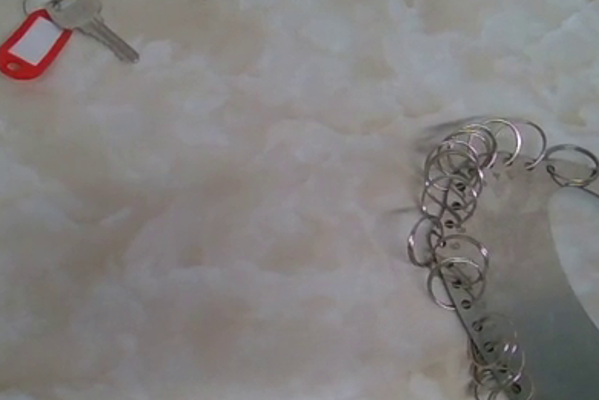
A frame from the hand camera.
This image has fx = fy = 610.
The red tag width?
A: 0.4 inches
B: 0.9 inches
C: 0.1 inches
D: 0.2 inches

B: 0.9 inches

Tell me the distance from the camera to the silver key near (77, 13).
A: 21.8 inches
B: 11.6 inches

B: 11.6 inches

